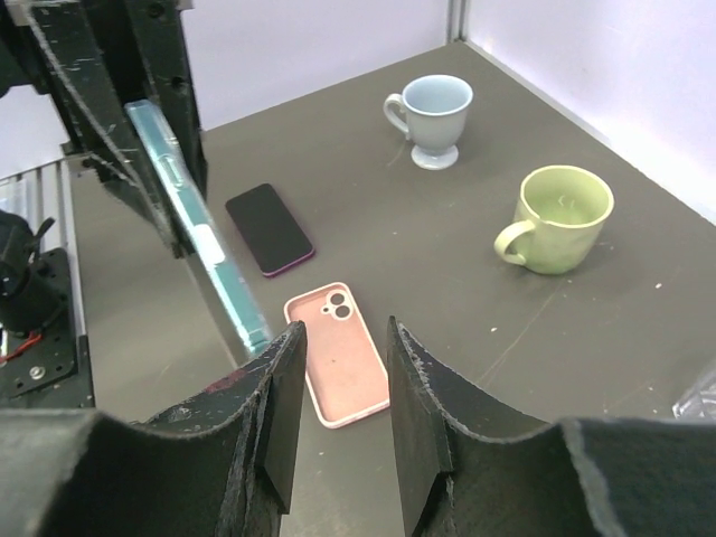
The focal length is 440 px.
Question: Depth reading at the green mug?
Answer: 47.9 centimetres

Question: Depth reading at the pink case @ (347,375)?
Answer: 43.7 centimetres

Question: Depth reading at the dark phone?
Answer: 53.9 centimetres

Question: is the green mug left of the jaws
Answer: No

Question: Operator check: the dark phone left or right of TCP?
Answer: Left

